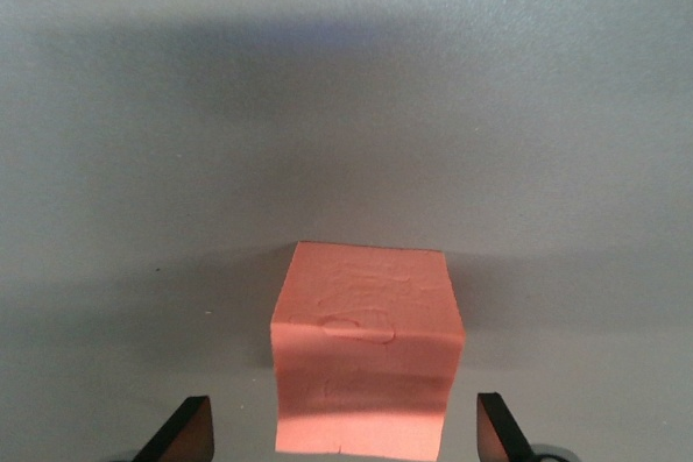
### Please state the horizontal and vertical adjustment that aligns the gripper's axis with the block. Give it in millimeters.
8 mm to the right, 31 mm up

